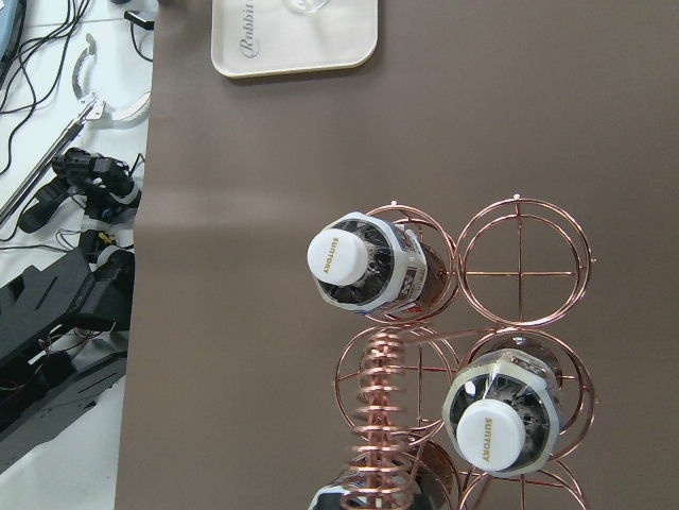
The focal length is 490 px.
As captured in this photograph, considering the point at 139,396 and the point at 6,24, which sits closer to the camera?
the point at 139,396

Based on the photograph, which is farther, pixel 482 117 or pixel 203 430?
pixel 203 430

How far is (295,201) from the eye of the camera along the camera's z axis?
2.029 feet

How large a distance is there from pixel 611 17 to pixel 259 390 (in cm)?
59.6

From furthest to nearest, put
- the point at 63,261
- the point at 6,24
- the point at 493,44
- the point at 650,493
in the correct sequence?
the point at 6,24
the point at 63,261
the point at 493,44
the point at 650,493

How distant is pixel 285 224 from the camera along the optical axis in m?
0.62

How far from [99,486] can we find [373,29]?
77.5 centimetres

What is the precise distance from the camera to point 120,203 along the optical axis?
0.75 meters

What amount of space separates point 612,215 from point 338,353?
343mm

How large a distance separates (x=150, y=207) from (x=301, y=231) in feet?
0.71

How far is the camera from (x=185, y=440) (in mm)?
630

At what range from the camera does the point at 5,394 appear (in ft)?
2.28

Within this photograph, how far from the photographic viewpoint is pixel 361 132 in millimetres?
606

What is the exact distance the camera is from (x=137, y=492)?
0.64 metres

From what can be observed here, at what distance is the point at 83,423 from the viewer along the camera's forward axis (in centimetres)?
77.8

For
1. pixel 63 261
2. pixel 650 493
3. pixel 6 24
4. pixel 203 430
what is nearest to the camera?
pixel 650 493

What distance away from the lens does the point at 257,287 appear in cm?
62.2

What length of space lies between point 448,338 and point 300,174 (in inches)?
10.51

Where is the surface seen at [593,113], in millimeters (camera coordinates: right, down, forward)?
(282, -161, 547)

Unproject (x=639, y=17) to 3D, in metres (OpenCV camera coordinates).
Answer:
(0.331, -0.266, 0.543)

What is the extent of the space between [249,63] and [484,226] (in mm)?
365

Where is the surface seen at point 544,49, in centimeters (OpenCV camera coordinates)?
(23.4, -23.8, 56.4)
